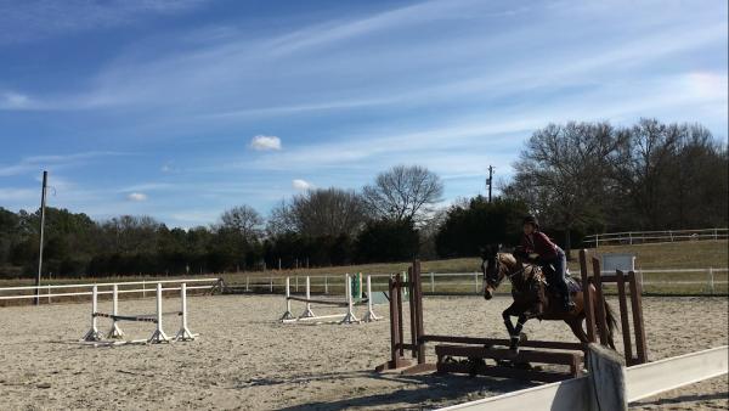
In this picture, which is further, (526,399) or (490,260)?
(490,260)

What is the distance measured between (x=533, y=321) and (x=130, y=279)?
124 feet

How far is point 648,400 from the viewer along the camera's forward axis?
746cm

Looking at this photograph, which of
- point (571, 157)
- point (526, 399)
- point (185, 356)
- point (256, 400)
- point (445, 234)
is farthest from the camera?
point (445, 234)

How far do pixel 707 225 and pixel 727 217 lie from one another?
1.74 m

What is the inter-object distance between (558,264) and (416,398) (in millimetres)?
2519

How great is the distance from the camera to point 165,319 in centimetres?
2209

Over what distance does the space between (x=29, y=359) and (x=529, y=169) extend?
39.2 metres

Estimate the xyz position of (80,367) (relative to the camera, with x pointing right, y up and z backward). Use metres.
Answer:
(-5.02, -2.87, -11.09)

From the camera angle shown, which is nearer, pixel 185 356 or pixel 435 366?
pixel 435 366

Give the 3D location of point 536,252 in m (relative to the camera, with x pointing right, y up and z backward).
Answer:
(2.28, -0.62, -8.31)

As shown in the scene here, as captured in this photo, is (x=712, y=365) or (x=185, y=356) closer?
(x=712, y=365)

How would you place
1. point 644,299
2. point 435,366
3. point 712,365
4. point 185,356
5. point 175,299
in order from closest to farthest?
point 712,365, point 435,366, point 185,356, point 644,299, point 175,299

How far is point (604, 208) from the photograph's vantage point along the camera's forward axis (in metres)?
47.5

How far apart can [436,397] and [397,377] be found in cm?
156

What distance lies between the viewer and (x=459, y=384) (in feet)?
28.7

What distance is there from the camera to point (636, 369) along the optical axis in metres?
4.48

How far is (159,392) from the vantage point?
8711 mm

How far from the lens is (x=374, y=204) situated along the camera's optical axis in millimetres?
77375

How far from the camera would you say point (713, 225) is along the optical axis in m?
57.1

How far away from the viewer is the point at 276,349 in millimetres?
13047

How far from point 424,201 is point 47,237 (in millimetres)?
43640

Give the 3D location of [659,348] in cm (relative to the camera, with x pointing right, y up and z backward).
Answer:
(531, -257, -1130)
